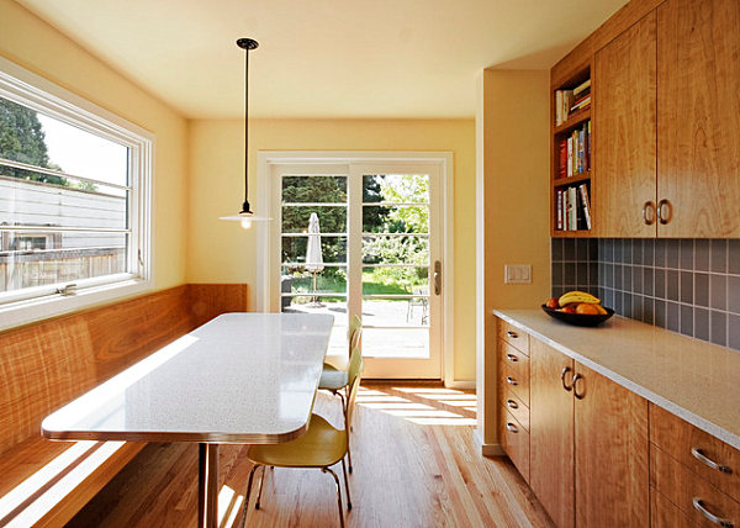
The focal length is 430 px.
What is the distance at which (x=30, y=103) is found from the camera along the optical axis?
205 cm

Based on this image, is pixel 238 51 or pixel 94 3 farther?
pixel 238 51

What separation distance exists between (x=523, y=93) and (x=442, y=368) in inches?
93.8

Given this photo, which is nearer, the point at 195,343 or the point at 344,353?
the point at 195,343

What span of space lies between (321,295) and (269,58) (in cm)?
203

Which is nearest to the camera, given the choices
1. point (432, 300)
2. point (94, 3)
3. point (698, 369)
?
point (698, 369)

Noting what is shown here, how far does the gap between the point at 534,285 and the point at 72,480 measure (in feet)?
8.05

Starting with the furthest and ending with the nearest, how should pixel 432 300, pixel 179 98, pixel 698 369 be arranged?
1. pixel 432 300
2. pixel 179 98
3. pixel 698 369

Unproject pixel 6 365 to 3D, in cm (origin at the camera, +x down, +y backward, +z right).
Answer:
(43, -180, -153)

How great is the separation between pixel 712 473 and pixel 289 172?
3.47 m

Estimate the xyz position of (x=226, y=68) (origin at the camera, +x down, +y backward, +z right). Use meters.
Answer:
(-1.21, -2.65, -0.89)

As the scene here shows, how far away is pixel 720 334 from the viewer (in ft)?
5.75

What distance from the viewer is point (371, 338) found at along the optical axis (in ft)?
12.8

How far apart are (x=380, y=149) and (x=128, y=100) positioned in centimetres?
191

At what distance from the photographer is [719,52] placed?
1.44 m

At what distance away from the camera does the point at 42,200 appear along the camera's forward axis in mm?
2201

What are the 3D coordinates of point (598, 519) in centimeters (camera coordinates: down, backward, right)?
(90, -150, 80)

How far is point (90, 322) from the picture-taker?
7.74 feet

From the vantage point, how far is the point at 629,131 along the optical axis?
1.92 meters

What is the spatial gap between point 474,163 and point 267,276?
2.07 meters

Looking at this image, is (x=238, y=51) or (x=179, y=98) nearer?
(x=238, y=51)

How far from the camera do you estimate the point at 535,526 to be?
193 cm

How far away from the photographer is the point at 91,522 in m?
1.94
